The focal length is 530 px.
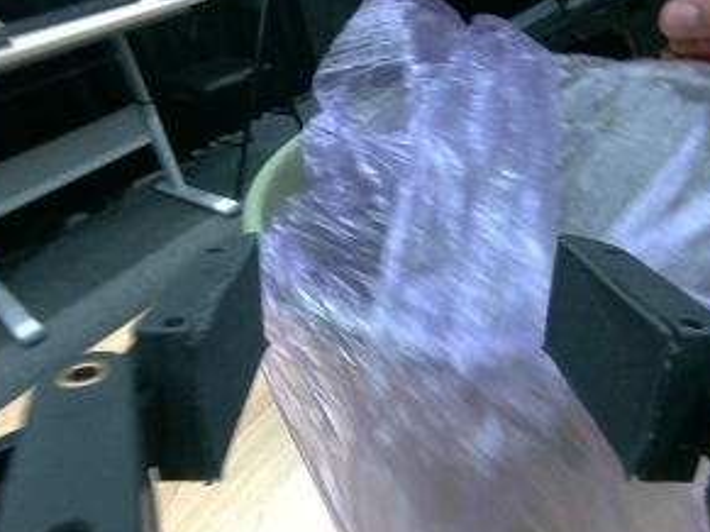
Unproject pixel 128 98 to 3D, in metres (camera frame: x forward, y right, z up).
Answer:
(2.040, -0.869, 0.641)

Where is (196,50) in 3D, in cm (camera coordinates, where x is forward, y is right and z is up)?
(222.3, -66.3, 90.4)

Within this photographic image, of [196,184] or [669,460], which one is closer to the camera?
[669,460]

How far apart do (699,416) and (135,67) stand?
2.108 m

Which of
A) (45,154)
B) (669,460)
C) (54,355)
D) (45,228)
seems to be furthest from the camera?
(45,228)

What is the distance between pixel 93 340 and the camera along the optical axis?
1509 mm

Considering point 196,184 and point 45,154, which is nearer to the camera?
point 45,154

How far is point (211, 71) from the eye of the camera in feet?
6.484

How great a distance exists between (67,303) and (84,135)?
0.618 m

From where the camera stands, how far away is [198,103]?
89.03 inches

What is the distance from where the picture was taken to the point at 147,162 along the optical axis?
226.3 cm

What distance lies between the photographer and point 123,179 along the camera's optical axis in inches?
87.01

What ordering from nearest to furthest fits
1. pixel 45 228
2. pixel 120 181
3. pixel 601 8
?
pixel 601 8 < pixel 45 228 < pixel 120 181

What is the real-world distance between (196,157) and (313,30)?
1095 millimetres

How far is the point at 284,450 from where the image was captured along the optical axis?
349 millimetres

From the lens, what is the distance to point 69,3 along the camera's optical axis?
1.760m

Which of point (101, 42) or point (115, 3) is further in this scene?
point (101, 42)

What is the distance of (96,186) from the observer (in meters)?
2.138

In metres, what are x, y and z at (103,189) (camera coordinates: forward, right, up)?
(2.167, -1.021, 0.312)

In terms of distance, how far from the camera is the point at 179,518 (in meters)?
0.322

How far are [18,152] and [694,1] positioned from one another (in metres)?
2.042

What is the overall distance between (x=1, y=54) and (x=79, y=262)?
774 mm

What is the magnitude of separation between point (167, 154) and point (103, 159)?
0.228m
